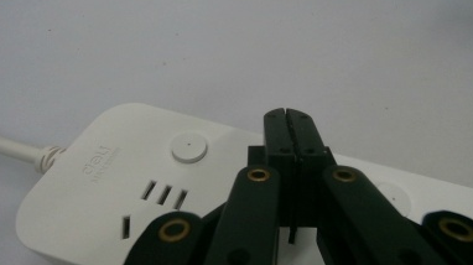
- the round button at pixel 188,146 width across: 1.4 centimetres
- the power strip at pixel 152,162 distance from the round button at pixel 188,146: 1.5 centimetres
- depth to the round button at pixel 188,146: 11.1 centimetres
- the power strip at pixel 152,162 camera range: 10.6 centimetres
